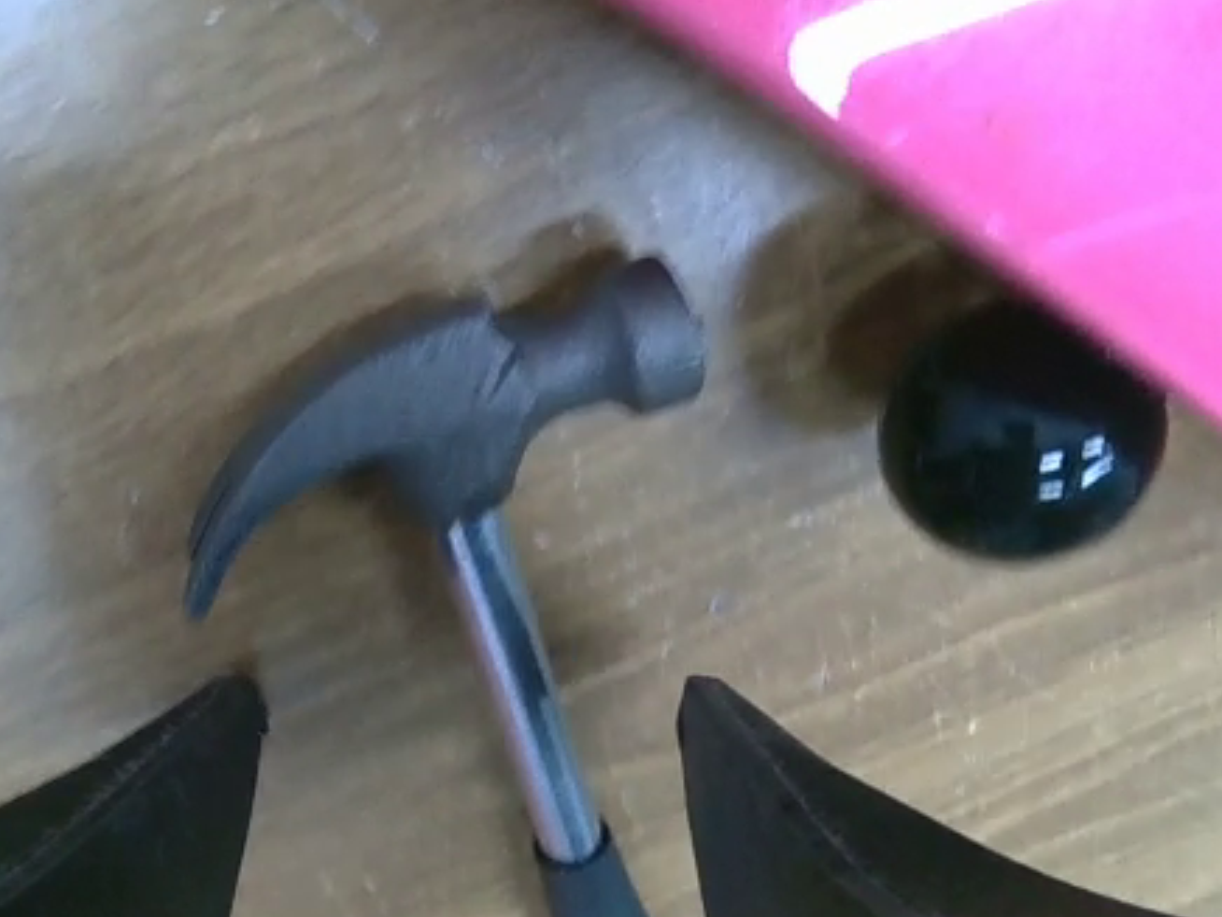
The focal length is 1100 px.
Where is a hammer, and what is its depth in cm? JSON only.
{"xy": [438, 408], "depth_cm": 12.0}
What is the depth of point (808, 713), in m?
0.177
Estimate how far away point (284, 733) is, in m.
0.157
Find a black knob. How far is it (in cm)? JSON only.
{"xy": [1018, 438], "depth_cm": 12.0}
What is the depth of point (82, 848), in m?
0.089
